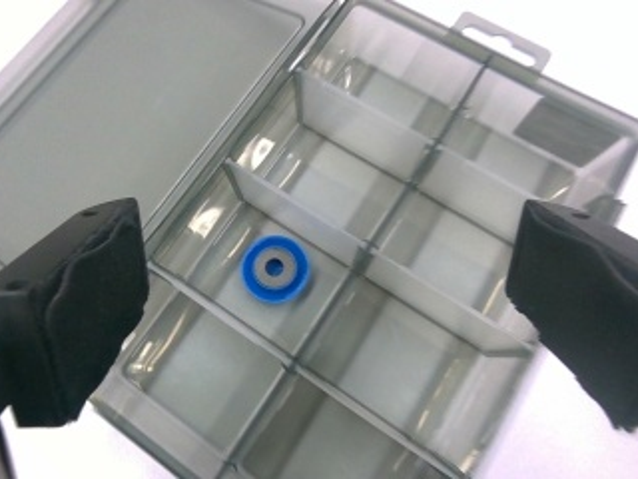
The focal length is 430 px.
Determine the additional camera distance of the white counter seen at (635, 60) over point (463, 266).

3.0 cm

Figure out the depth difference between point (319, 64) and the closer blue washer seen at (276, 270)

3.4 cm

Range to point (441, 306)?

16.5 cm

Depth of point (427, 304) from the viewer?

17.3 cm

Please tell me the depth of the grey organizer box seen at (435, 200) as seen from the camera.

20.3 cm

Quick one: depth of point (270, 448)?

17.5 cm

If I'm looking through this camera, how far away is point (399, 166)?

19.5 cm

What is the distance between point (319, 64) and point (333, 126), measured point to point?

4.7 cm

